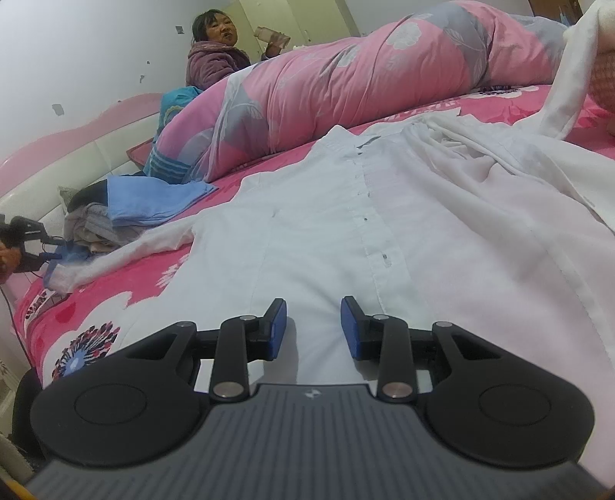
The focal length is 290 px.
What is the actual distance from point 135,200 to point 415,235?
0.657 meters

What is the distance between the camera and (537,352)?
0.077 metres

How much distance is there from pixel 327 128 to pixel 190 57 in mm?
765

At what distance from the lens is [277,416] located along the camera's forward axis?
0.166 feet

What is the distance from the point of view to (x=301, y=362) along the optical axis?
0.387ft

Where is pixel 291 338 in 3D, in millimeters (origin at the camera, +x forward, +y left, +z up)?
(136, 11, -47)

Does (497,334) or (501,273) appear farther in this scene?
(501,273)

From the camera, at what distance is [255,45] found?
1.902 metres

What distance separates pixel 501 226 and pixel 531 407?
0.395 feet

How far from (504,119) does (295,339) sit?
1.478ft

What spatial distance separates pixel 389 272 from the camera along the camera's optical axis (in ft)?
0.523

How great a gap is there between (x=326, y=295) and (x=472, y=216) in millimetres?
104

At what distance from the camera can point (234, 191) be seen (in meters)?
0.567

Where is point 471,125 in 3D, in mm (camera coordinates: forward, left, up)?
(304, -202, 149)

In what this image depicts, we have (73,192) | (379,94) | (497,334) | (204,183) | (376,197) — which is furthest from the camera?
(73,192)

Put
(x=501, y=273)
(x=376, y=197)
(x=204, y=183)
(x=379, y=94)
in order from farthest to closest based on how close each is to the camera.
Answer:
1. (x=204, y=183)
2. (x=379, y=94)
3. (x=376, y=197)
4. (x=501, y=273)

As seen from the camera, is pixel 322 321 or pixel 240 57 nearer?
pixel 322 321

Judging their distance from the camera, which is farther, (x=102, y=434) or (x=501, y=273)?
(x=501, y=273)

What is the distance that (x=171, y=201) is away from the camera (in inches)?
26.01

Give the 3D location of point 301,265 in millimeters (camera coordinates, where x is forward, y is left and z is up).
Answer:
(202, 8, -16)

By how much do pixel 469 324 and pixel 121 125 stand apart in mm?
1714

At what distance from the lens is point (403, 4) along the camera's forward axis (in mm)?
1649

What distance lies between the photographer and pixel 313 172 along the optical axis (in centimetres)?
41.8
